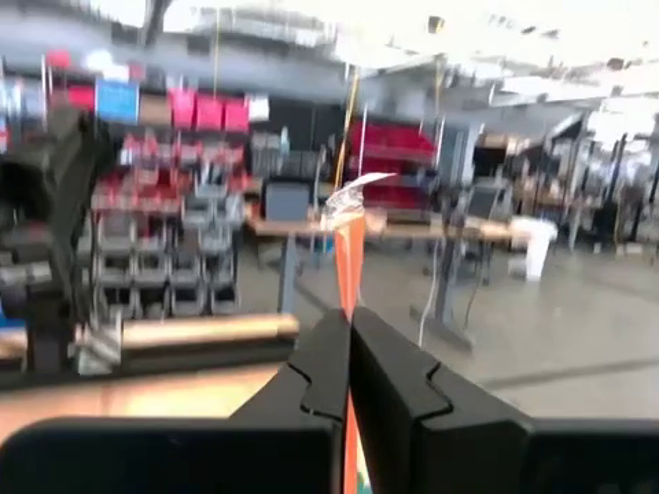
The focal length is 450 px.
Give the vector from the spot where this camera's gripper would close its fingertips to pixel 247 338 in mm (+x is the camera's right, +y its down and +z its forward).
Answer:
(-131, 122, 568)

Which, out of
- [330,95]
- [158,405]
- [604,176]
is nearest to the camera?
[158,405]

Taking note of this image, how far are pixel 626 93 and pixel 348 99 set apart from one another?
3177 millimetres

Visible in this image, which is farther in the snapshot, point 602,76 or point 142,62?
point 602,76

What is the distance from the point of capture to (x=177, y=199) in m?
2.051

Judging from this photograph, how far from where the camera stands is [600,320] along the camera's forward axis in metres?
3.683

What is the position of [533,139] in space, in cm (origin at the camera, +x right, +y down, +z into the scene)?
(231.4, -122.9, 519.0)

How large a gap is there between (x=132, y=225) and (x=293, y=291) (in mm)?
1212

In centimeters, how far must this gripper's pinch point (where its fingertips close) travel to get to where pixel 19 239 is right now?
33.8

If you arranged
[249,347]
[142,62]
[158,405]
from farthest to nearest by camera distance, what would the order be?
1. [142,62]
2. [249,347]
3. [158,405]

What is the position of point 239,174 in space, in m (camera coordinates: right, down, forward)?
(-0.445, -0.354, 2.157)

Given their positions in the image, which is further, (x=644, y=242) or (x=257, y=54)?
(x=644, y=242)

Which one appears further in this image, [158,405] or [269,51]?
[269,51]

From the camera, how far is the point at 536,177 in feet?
17.190

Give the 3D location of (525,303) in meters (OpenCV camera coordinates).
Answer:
(1.669, 0.489, 3.896)

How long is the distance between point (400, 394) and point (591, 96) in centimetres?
610.2

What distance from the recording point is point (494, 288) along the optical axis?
4.198 m

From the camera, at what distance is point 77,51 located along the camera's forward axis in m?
3.990

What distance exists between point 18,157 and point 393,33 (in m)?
4.682

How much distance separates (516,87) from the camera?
16.514 feet

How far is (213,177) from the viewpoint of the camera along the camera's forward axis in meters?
2.106

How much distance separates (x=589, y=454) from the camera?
0.036m

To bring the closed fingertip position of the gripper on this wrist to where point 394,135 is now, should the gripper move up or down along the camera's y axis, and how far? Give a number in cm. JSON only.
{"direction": "up", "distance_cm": 114.7}

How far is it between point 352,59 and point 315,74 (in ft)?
1.422

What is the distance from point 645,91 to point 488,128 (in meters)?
1.821

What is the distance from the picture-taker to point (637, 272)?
5353 millimetres

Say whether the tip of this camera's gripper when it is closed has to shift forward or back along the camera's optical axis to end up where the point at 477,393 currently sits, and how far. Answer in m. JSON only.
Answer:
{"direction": "back", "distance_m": 0.045}
